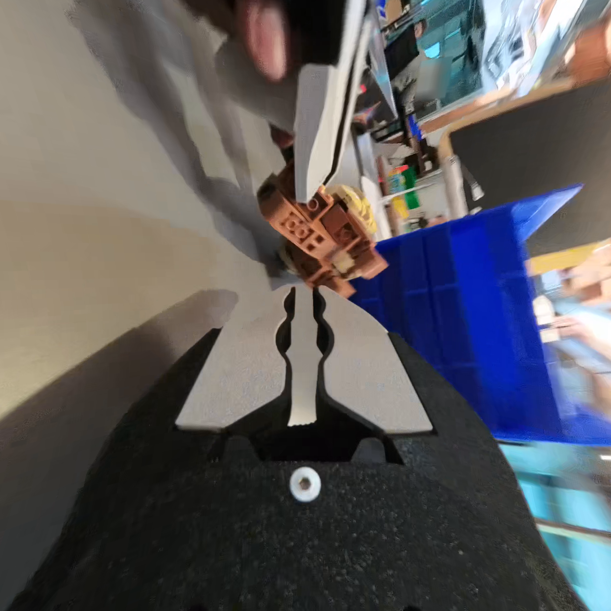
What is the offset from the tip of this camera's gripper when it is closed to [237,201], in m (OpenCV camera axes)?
(-0.048, -0.066, 0.041)

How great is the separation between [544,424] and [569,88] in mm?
624

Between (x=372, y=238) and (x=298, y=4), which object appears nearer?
(x=298, y=4)

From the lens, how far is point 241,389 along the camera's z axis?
73 mm

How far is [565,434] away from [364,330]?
0.748ft

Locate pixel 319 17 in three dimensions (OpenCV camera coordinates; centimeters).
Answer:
(0.5, -10.3, 9.2)

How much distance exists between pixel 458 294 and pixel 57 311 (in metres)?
0.279

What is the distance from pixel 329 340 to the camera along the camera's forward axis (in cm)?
9.3

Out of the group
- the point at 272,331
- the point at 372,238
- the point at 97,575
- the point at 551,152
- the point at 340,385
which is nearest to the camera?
the point at 97,575

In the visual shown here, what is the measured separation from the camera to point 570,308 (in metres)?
4.603

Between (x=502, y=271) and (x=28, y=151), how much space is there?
0.308 meters

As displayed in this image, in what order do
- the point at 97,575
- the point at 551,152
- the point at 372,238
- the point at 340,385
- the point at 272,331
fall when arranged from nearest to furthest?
the point at 97,575, the point at 340,385, the point at 272,331, the point at 372,238, the point at 551,152

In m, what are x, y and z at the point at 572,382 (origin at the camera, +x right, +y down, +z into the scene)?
(5.066, 1.471, 4.867)

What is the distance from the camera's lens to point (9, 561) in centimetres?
7.4

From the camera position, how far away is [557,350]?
4.974 metres

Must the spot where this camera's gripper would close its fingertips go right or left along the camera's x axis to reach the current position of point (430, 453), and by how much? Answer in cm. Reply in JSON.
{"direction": "right", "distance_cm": 2.9}

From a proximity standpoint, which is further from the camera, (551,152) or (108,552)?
(551,152)

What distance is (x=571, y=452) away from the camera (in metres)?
4.972

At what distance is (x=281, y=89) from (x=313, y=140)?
0.025 m

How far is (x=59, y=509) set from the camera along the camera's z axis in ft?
0.275

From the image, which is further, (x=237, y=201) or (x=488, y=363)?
(x=488, y=363)

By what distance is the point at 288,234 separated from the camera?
154 mm

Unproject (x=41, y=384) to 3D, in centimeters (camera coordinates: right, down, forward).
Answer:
(-8.8, 2.6, 8.6)

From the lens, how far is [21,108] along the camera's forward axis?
9.2 cm

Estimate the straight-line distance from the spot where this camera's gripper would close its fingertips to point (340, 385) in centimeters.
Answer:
7.7

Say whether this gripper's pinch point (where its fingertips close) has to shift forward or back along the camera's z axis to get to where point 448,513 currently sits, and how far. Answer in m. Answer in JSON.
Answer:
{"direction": "back", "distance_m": 0.098}

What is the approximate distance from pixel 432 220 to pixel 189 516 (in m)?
3.958
